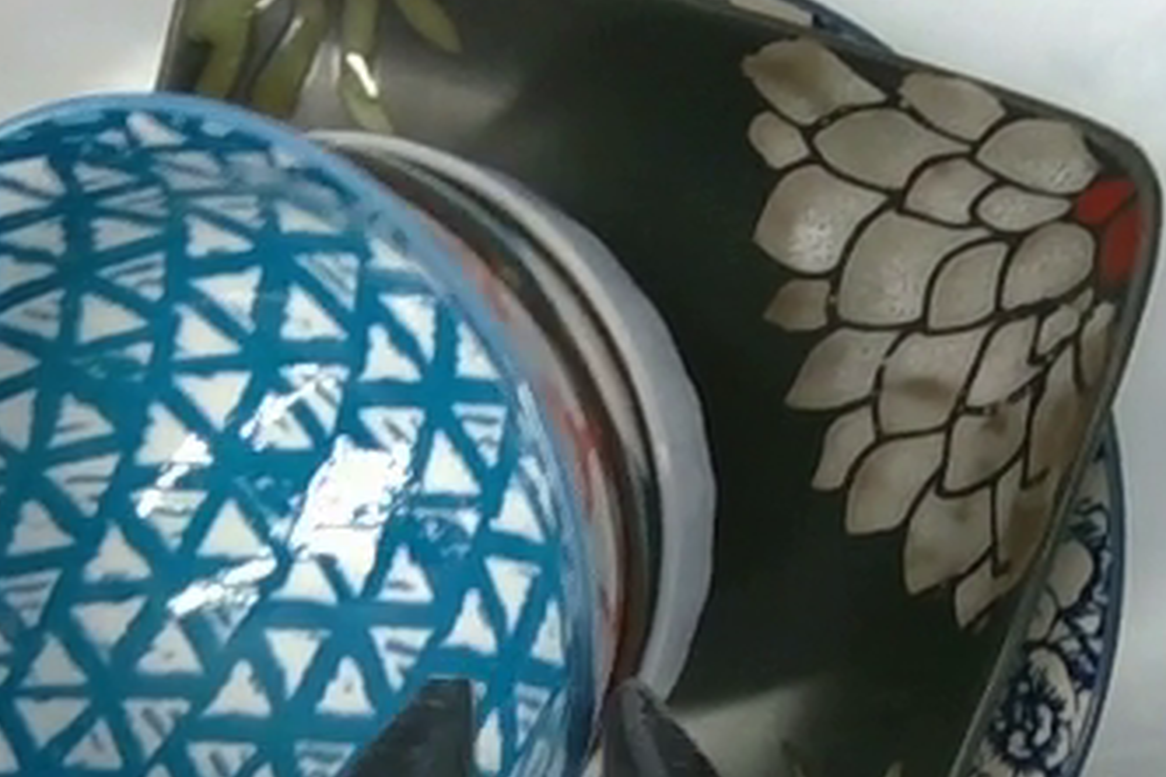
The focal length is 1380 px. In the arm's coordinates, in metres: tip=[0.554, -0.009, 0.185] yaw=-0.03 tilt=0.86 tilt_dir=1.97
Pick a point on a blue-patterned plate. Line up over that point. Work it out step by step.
Blue-patterned plate: at (194, 474)
Going straight down, the gripper lands at: (670, 638)
Offset right in the image ≈ -0.074 m
Offset up in the image ≈ 0.021 m
Image right, in the arm's axes = (cos(yaw), sin(yaw)) = (cos(-0.03), sin(-0.03)) = (1.000, -0.030)
Image up, in the arm's axes = (-sin(yaw), cos(yaw)) = (0.030, 1.000)
Move = offset right × image right + offset up × image up = -0.074 × (1.000, -0.030) + 0.021 × (0.030, 1.000) = (-0.073, 0.023) m
Target = tip + move = (0.554, -0.009) + (-0.073, 0.023) = (0.481, 0.014) m
Length of the move = √((-0.073)² + 0.023²) = 0.077 m
Lined up before the move (within 0.02 m)? 0.077 ≥ 0.02, so no
